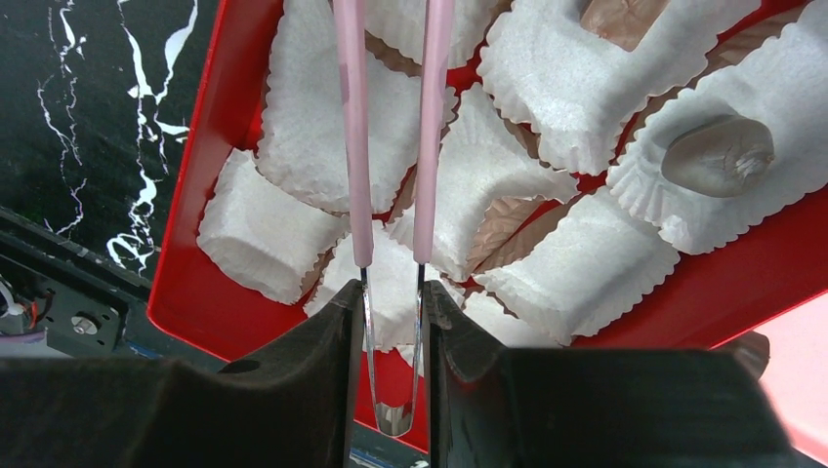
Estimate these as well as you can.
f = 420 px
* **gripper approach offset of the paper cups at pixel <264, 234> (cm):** 7
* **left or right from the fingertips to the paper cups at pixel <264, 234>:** left
